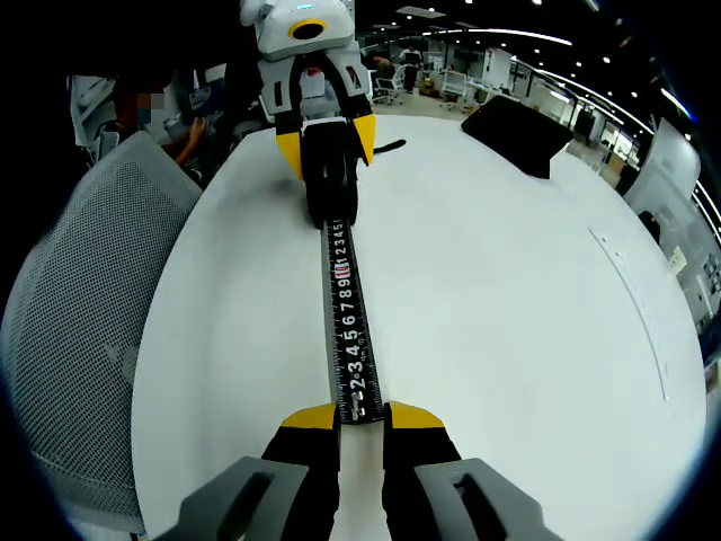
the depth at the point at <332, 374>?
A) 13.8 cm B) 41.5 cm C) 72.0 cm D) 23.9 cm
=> A)
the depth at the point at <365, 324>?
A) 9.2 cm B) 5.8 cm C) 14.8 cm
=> C)
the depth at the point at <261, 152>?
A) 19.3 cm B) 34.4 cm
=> B)
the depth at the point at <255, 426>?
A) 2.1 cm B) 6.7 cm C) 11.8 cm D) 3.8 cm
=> C)
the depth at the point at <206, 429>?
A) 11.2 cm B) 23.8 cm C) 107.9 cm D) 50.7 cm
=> A)
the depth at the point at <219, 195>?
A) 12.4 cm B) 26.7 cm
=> B)
